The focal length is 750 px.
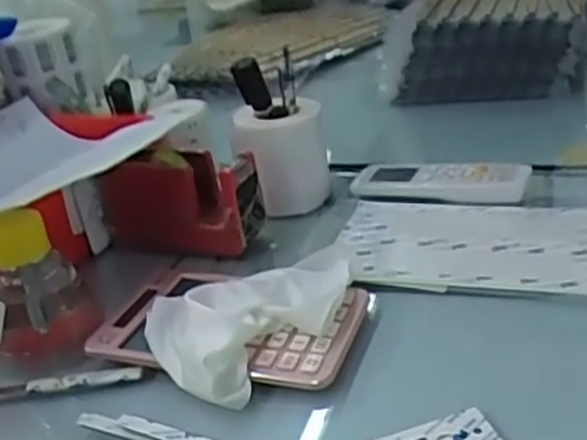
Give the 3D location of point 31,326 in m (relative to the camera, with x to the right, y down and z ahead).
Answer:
(-0.189, 0.077, 0.549)

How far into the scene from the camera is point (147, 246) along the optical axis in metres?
0.669

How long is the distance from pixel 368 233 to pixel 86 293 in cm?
23.2

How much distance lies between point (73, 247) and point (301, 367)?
0.278 metres

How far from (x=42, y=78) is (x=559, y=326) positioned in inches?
23.10

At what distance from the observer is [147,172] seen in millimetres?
640

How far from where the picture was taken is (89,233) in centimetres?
67.3

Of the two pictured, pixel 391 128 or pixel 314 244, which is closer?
pixel 314 244

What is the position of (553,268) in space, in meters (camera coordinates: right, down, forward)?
(0.188, 0.035, 0.533)

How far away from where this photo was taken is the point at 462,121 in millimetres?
961

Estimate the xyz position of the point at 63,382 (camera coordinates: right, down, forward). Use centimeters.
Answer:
(-15.2, 10.7, 50.3)

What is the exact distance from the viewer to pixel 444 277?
54.7 centimetres

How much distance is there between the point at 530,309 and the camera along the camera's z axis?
510mm

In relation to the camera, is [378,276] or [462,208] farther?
[462,208]

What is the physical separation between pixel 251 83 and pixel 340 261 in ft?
0.695

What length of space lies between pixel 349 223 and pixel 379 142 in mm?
397

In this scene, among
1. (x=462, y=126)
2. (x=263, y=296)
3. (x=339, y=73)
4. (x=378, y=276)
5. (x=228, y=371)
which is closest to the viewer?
(x=228, y=371)

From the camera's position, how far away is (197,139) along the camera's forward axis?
782mm

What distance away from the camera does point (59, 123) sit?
79.0cm

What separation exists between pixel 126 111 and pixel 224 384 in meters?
0.398

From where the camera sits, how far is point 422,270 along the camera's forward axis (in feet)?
1.848

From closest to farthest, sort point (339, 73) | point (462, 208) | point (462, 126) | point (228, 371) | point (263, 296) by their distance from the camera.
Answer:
1. point (228, 371)
2. point (263, 296)
3. point (462, 208)
4. point (462, 126)
5. point (339, 73)

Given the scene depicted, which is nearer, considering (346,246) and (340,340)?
(340,340)
